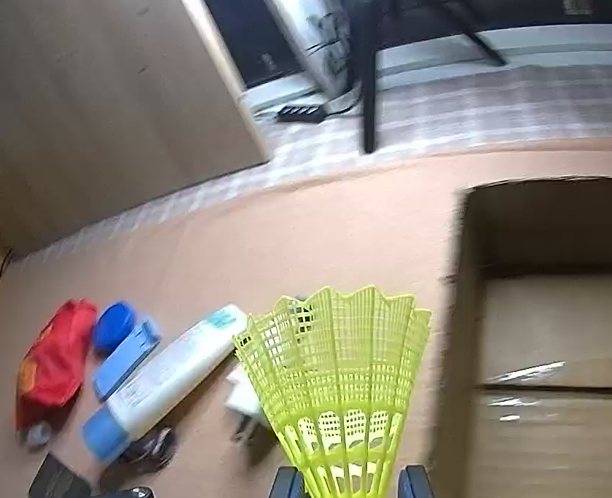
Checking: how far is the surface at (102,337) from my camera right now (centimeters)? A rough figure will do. It's about 38cm away.
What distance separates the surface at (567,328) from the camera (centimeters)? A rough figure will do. About 21cm from the camera.
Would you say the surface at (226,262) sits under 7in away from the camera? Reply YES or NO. NO.
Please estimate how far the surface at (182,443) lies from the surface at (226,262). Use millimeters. It comes to 159mm.
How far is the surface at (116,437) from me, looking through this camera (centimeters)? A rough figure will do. About 26cm.
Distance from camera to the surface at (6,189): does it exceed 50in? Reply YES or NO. NO.
